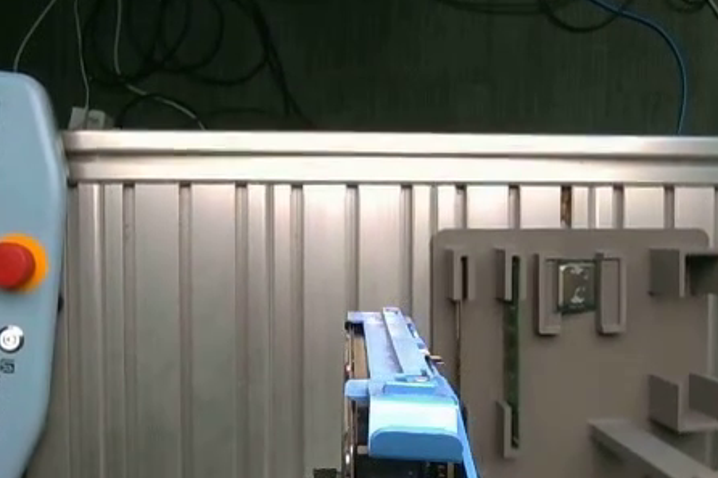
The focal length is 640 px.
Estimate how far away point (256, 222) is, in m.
0.45
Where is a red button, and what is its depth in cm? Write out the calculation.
Pixel: (8, 263)
Opposite edges: (9, 242), (9, 290)
Apparent size = 290 − 242 = 48 px
Real size ≈ 3.0 cm
Depth = focal length × real size ÷ apparent size = 640 × 3.0 ÷ 48 = 40.0 cm
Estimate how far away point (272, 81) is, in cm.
123.3
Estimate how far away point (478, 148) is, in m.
0.46
